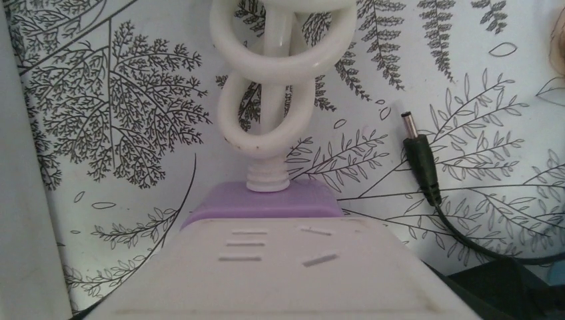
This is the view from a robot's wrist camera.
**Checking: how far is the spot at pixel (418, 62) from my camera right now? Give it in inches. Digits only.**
4.0

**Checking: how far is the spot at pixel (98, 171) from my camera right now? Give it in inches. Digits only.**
4.2

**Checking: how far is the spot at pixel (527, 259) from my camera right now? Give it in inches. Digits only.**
4.4

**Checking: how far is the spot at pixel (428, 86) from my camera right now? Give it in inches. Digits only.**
4.0

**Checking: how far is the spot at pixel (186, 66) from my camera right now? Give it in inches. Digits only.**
4.0

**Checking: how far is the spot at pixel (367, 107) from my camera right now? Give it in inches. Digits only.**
4.0

